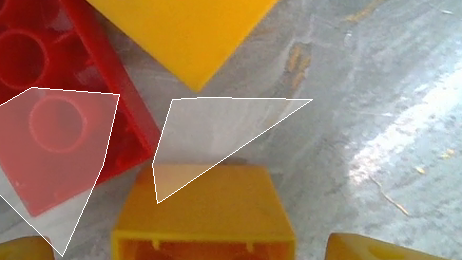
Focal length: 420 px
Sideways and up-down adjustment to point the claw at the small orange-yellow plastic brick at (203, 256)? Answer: right: 3 millimetres, up: 13 millimetres
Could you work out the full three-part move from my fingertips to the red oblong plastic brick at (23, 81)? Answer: left: 36 millimetres, up: 36 millimetres, forward: 15 millimetres
